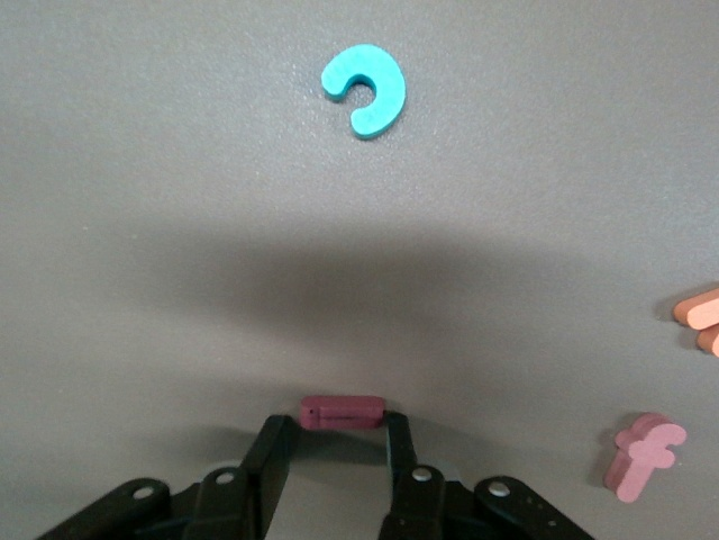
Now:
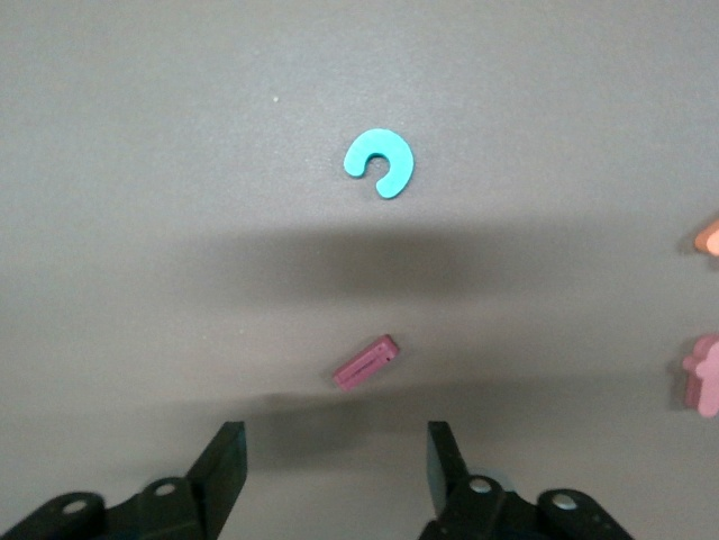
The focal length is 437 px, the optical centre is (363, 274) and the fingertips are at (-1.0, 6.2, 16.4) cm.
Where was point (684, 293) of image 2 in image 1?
[646, 360]
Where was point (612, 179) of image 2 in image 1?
[615, 209]
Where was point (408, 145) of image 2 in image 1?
[402, 76]
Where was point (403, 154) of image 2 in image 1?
[394, 86]
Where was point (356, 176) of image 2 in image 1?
[333, 95]
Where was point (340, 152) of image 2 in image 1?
[321, 61]
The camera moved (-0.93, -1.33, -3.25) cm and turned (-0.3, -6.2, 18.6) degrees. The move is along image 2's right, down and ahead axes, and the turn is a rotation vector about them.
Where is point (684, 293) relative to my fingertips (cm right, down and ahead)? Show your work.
Same point in image 1: (646, 360)
Lens distortion: small
Corrected for the turn = (646, 360) rotated by (0.3, 6.2, -18.6) degrees = (732, 254)
Disparity in x = 732 − 684 = 48 px
Pixels from centre = 732 − 363 = 369 px
Depth = (focal length × move right − pixels from centre × move ahead) / disparity = (437 × (-0.93) − 369 × (-3.25)) / 48 = (-406.41 − (-1199.25)) / 48 = 792.84 / 48 = 16.5 cm
Right of the camera ≈ 12.3 cm
Down from the camera ≈ 0.7 cm
From the fingertips = (right, down, depth) − fingertips = (12.3, 0.7, 16.5) − (-1.0, 6.2, 16.4) = (13.3, -5.5, 0.1) cm
Between the fingers? no
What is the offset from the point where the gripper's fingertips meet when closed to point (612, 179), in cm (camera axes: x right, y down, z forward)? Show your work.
Same point in image 1: (615, 209)
Lens distortion: small
Corrected for the turn = (615, 209) rotated by (0.3, 6.2, -18.6) degrees = (644, 112)
Disparity in y = 112 − 179 = -67 px
Pixels from centre = 112 − 274 = -162 px
Depth = (focal length × move down − pixels from centre × move ahead) / disparity = (437 × (-1.33) − (-162) × (-3.25)) / (-67) = (-581.21 − 526.5) / (-67) = -1107.71 / (-67) = 16.5 cm
Right of the camera ≈ 9.5 cm
Down from the camera ≈ -3.7 cm
From the fingertips = (right, down, depth) − fingertips = (9.5, -3.7, 16.5) − (-1.0, 6.2, 16.4) = (10.5, -9.9, 0.1) cm
Between the fingers? no
